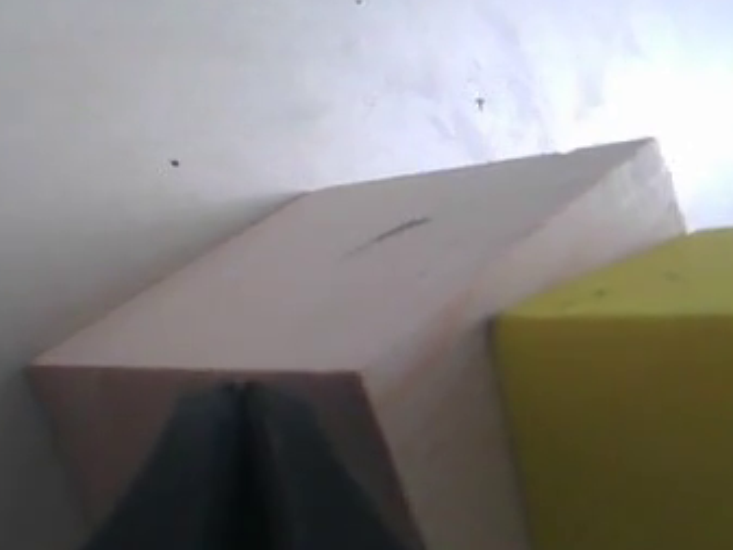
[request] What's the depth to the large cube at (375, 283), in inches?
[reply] Approximately 6.0 in.
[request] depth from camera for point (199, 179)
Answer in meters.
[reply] Looks like 0.209 m.
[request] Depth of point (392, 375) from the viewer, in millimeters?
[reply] 128 mm, roughly.
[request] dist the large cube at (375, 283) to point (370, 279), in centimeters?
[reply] Approximately 0.3 cm.
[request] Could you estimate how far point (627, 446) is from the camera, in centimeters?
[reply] It's about 12.8 cm away.
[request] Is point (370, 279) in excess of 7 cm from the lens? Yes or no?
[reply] yes
